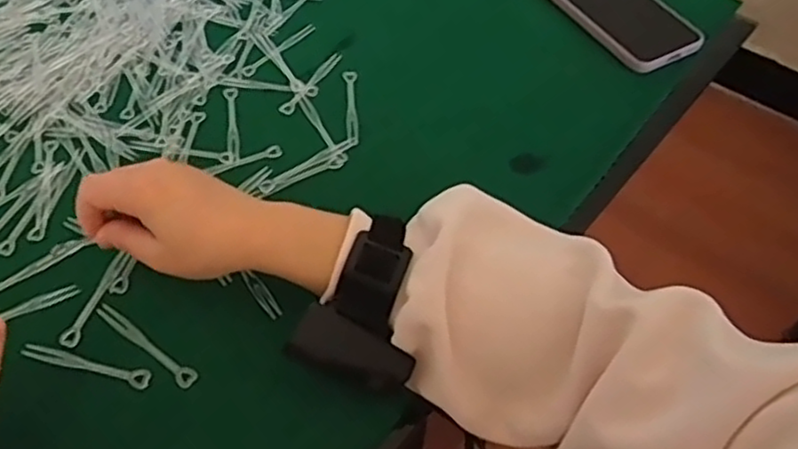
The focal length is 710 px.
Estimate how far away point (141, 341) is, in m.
0.462
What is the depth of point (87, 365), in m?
0.451
